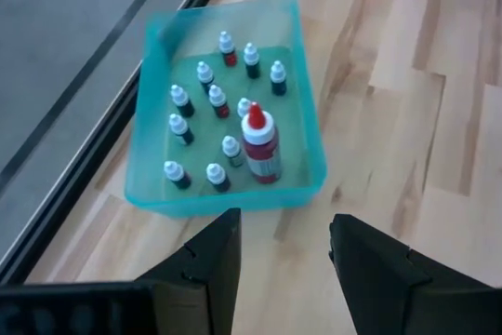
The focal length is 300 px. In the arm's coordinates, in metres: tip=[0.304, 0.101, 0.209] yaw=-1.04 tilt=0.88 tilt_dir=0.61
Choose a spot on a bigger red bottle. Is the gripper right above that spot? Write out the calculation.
Bigger red bottle: at (260, 130)
Spot straight below the gripper: (293, 298)
Offset right in the picture ≈ -0.021 m
Offset up in the picture ≈ 0.117 m
Picture right, in the arm's axes = (cos(yaw), sin(yaw)) = (cos(-1.04), sin(-1.04)) = (0.506, -0.862)
Picture up, in the arm's axes = (-sin(yaw), cos(yaw)) = (0.862, 0.506)
Move = offset right * picture right + offset up * picture up = -0.021 * (0.506, -0.862) + 0.117 * (0.862, 0.506) = (0.090, 0.077) m
Goal = tip + move = (0.304, 0.101) + (0.090, 0.077) = (0.394, 0.178) m
Length of the move = sqrt(0.090^2 + 0.077^2) = 0.118 m
Lined up (within 0.02 m)? 0.118 >= 0.02, so no
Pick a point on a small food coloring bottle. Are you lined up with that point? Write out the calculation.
Small food coloring bottle: at (176, 173)
Spot straight below the gripper: (293, 298)
Offset right in the picture ≈ -0.115 m
Offset up in the picture ≈ 0.115 m
Picture right, in the arm's axes = (cos(yaw), sin(yaw)) = (cos(-1.04), sin(-1.04)) = (0.506, -0.862)
Picture up, in the arm's axes = (-sin(yaw), cos(yaw)) = (0.862, 0.506)
Move = offset right * picture right + offset up * picture up = -0.115 * (0.506, -0.862) + 0.115 * (0.862, 0.506) = (0.041, 0.157) m
Goal = tip + move = (0.304, 0.101) + (0.041, 0.157) = (0.345, 0.258) m
Length of the move = sqrt(0.041^2 + 0.157^2) = 0.162 m
Lined up (within 0.02 m)? 0.162 >= 0.02, so no
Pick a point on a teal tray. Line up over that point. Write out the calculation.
Teal tray: at (262, 22)
Spot straight below the gripper: (293, 298)
Offset right in the picture ≈ -0.023 m
Offset up in the picture ≈ 0.326 m
Picture right, in the arm's axes = (cos(yaw), sin(yaw)) = (cos(-1.04), sin(-1.04)) = (0.506, -0.862)
Picture up, in the arm's axes = (-sin(yaw), cos(yaw)) = (0.862, 0.506)
Move = offset right * picture right + offset up * picture up = -0.023 * (0.506, -0.862) + 0.326 * (0.862, 0.506) = (0.269, 0.185) m
Goal = tip + move = (0.304, 0.101) + (0.269, 0.185) = (0.573, 0.286) m
Length of the move = sqrt(0.269^2 + 0.185^2) = 0.326 m
Already lined up (within 0.02 m)? 0.326 >= 0.02, so no
